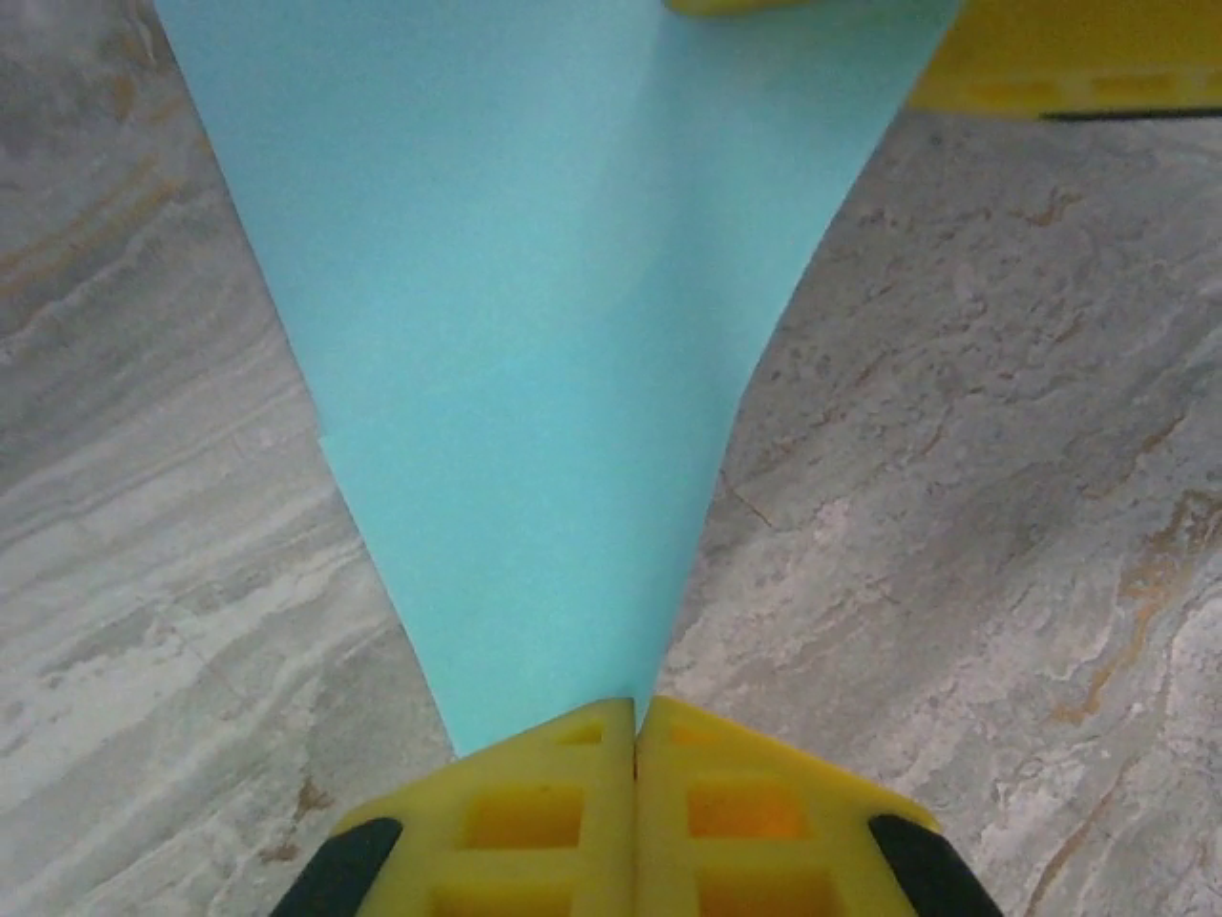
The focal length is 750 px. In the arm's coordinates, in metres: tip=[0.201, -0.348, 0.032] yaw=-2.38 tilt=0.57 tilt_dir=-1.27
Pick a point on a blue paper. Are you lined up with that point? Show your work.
Blue paper: at (537, 220)
Where the gripper would land: (600, 707)
Gap right in the image ≈ -0.009 m
Gap up in the image ≈ 0.071 m
Image right, in the arm's axes = (cos(yaw), sin(yaw)) = (cos(-2.38), sin(-2.38)) = (-0.724, -0.690)
Image up, in the arm's axes = (-sin(yaw), cos(yaw)) = (0.690, -0.724)
Move = gap right · image right + gap up · image up = -0.009 · (-0.724, -0.690) + 0.071 · (0.690, -0.724) = (0.056, -0.045) m
Goal = tip + move = (0.201, -0.348) + (0.056, -0.045) = (0.257, -0.393) m
Length of the move = √(0.056² + (-0.045)²) = 0.072 m
Lined up (within 0.02 m)? 0.072 ≥ 0.02, so no
